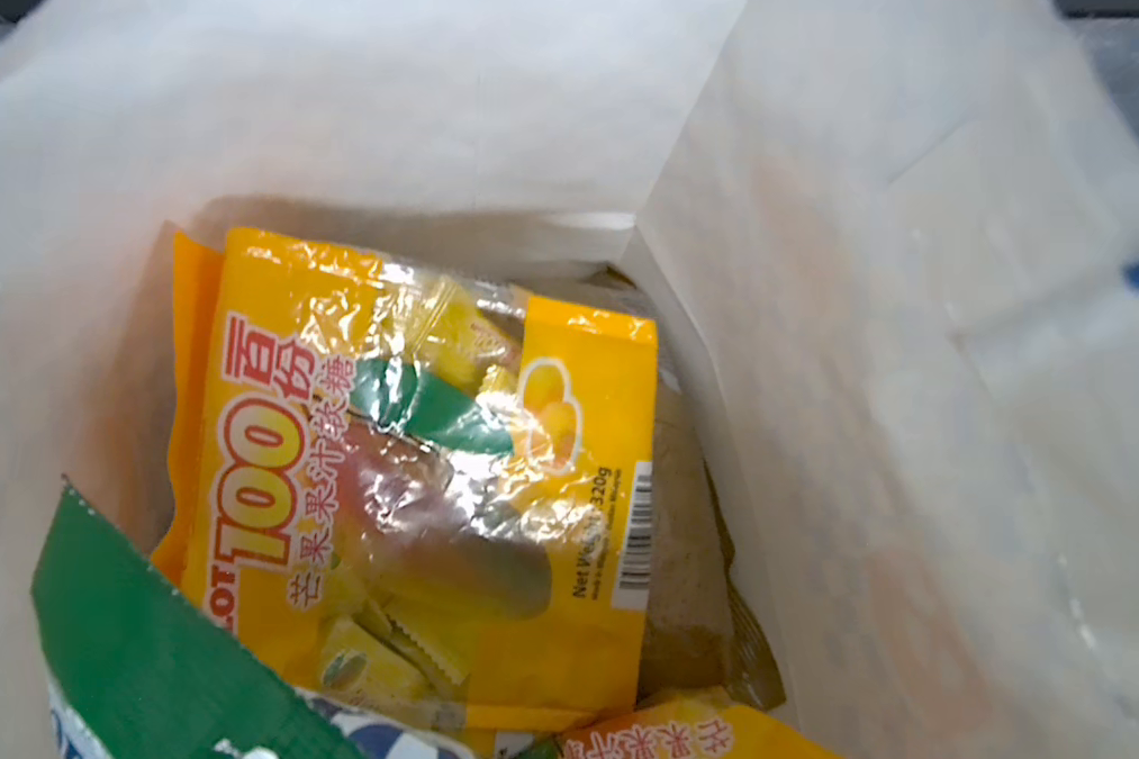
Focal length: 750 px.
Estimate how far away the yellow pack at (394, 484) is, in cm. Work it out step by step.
Physical size ≈ 15.0 cm
Edge pixels: (170, 467), (651, 504)
Apparent size = sqrt((651 - 170)^2 + (504 - 467)^2) = 482 px
Distance = focal length * physical size / apparent size = 750 * 15.0 / 482 = 23.3 cm
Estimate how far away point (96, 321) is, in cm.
20.1
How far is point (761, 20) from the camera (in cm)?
20.4
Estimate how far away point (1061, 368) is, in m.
0.144
